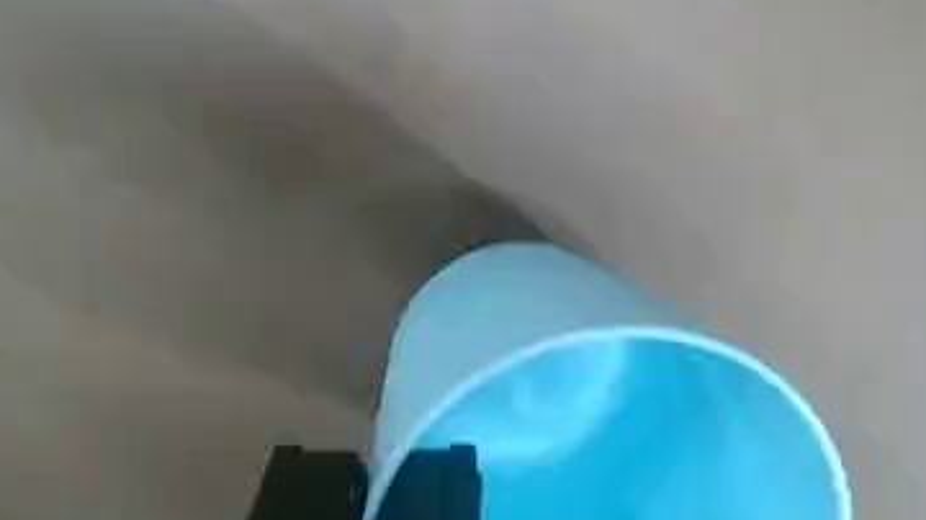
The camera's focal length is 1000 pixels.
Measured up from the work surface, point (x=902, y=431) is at 0.0 inches.
